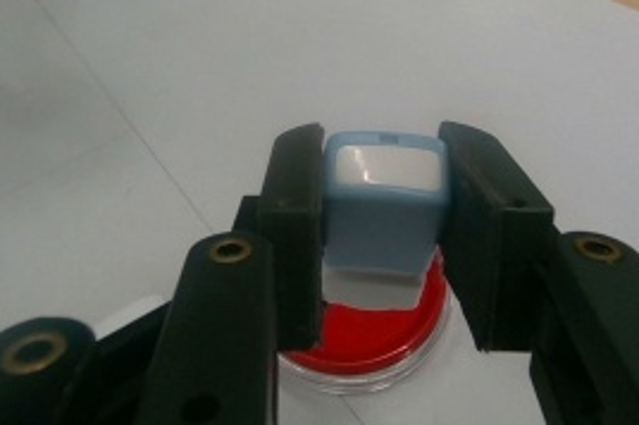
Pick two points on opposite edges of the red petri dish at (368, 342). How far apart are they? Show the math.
Real size ~ 5.7 cm
Opposite edges: (300, 372), (448, 308)
Apparent size = sqrt((448 - 300)**2 + (372 - 308)**2) = 161 px
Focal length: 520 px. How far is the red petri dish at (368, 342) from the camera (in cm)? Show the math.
Depth = focal length * real size / apparent size = 520 * 5.7 / 161 = 18.4 cm
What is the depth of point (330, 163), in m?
0.089
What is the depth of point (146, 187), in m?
0.255
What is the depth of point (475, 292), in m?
0.078
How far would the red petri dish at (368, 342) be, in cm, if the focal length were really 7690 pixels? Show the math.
Depth = focal length * real size / apparent size = 7690 * 5.7 / 161 = 272.3 cm
